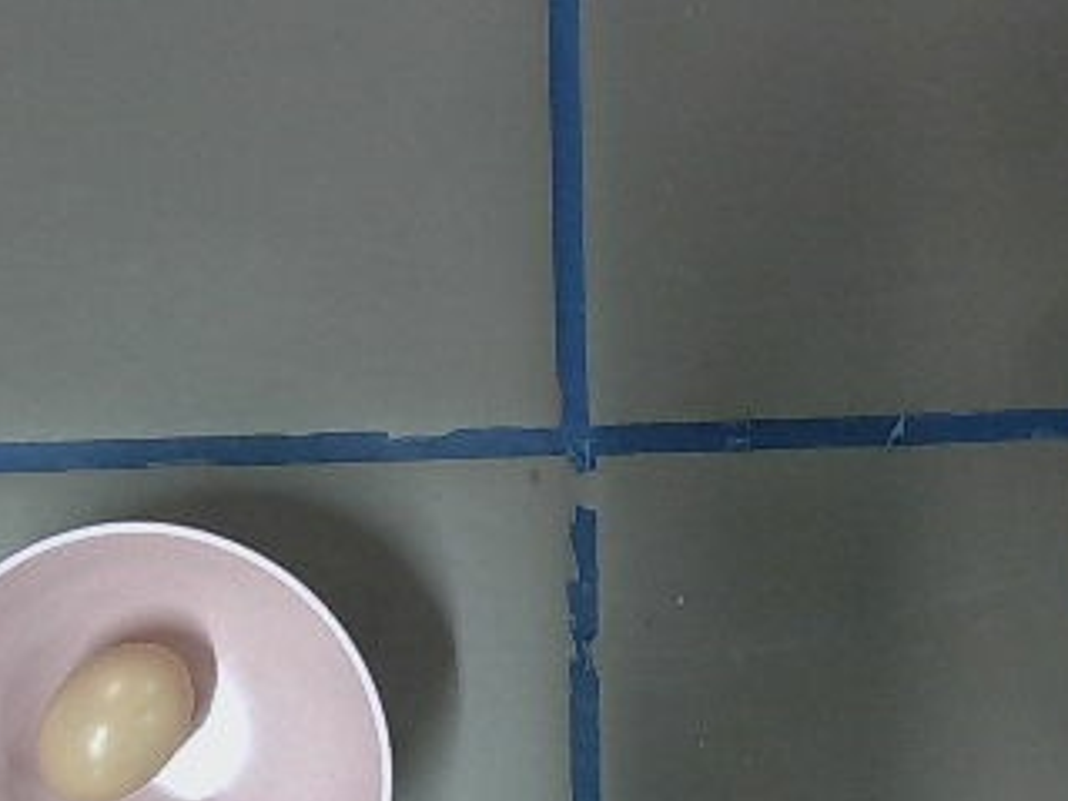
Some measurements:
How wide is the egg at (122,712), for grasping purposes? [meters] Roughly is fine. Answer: 0.04
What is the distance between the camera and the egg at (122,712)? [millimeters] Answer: 492
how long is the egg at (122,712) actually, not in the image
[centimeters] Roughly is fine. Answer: 6
